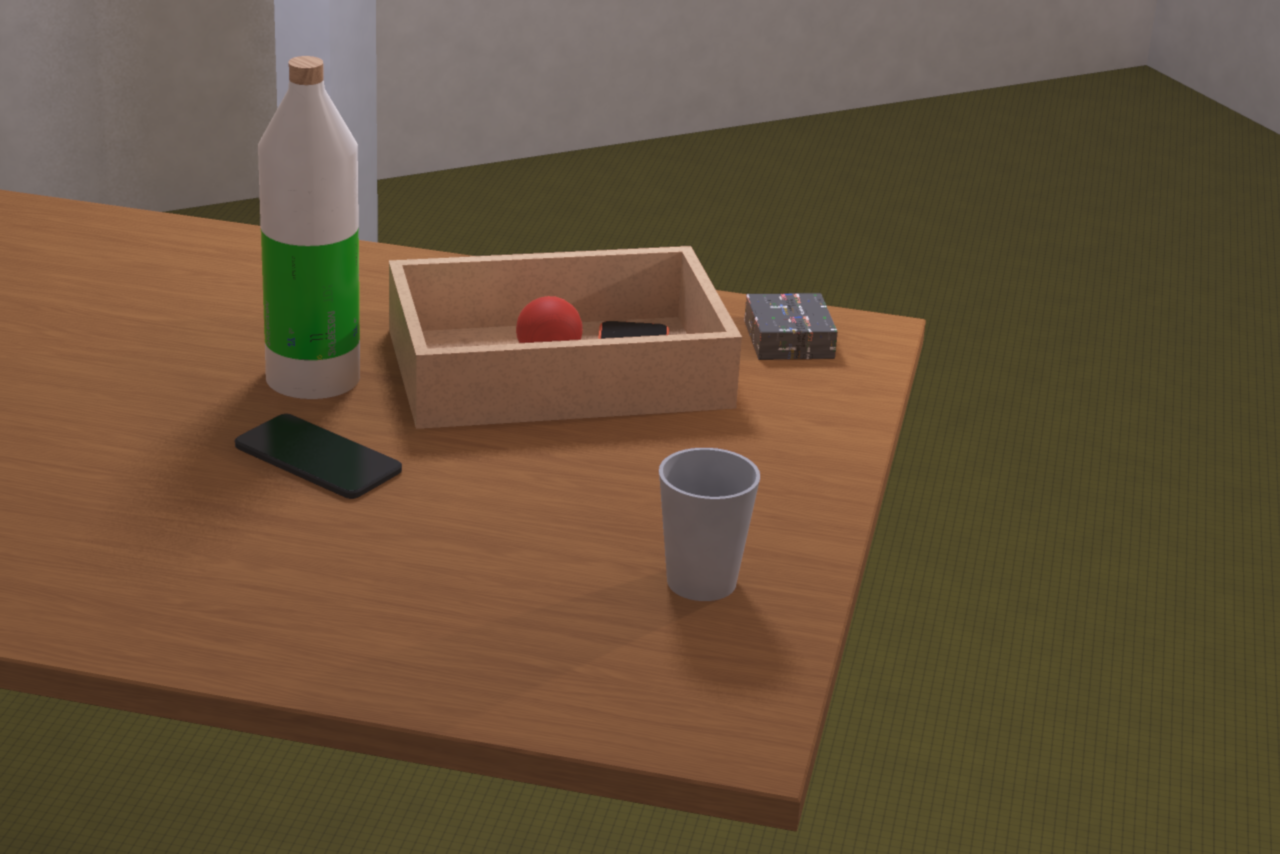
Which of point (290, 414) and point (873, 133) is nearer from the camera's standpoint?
point (290, 414)

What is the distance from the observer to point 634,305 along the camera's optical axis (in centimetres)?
227.0

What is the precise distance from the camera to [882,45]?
16.954ft

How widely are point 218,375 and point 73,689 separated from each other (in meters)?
0.482

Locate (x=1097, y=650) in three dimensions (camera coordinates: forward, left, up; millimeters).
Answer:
(3330, -668, -326)

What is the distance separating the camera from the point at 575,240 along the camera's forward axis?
14.766 ft

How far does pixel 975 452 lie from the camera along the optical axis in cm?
383.0

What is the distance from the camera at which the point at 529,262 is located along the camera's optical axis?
2222 millimetres

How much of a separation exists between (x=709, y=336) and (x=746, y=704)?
1.549ft

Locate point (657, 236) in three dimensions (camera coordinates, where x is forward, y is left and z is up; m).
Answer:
(4.537, -0.035, 0.379)

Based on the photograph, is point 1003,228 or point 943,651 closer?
point 943,651

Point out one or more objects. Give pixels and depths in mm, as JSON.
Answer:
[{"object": "box", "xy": [790, 326], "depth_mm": 2218}, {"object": "cup", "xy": [706, 519], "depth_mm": 1794}]

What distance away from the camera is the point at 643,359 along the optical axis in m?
2.084

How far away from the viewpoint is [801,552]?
6.282 feet

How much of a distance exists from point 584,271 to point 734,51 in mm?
2839

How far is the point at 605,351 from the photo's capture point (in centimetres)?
207.1

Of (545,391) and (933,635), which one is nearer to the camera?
(545,391)

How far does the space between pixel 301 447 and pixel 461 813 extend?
3.412 ft
